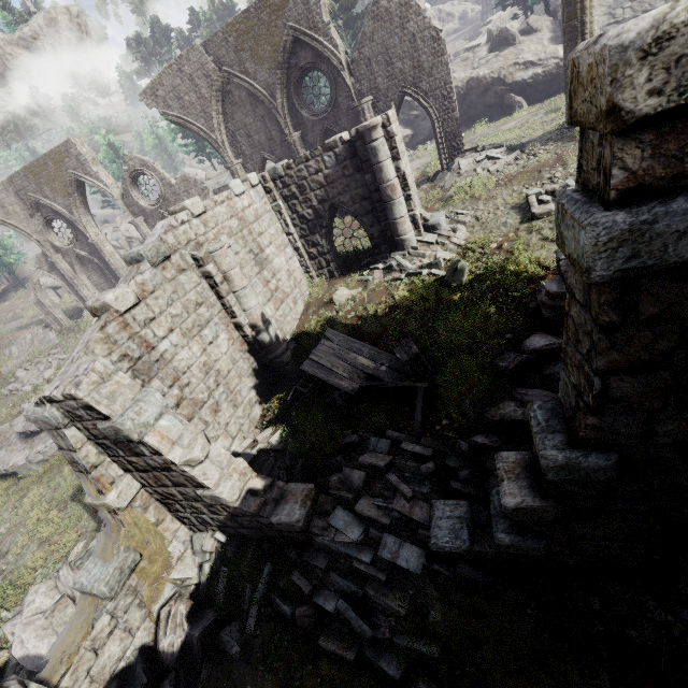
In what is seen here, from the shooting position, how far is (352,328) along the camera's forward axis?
11453 mm

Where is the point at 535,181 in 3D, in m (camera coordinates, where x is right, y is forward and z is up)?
(6.99, 12.54, 5.94)

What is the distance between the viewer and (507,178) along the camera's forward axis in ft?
44.4

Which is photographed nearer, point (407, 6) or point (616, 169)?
point (616, 169)

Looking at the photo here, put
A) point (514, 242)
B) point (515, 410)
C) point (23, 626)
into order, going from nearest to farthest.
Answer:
point (515, 410), point (23, 626), point (514, 242)

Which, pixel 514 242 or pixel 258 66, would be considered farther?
pixel 258 66

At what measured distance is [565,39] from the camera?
12.7 m

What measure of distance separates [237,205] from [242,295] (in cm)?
333

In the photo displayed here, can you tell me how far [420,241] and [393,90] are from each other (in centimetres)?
823

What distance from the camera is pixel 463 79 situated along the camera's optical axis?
24562mm

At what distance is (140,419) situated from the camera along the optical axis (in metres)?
5.71

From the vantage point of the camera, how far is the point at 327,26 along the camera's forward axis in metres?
14.6

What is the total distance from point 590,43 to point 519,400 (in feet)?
18.8

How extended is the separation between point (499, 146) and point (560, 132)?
7.67 feet

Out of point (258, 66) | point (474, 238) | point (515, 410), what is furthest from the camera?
point (258, 66)

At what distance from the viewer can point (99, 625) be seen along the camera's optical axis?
5.95m

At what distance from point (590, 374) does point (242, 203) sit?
1118 cm

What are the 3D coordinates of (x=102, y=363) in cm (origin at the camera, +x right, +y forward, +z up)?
(-408, 582, -34)

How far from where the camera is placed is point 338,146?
11.4 m

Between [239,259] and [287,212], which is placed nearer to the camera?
[239,259]

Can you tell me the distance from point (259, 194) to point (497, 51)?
25.1m

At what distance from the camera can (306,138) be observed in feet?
58.3

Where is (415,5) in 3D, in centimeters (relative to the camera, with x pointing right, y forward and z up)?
(280, 1349, 1326)
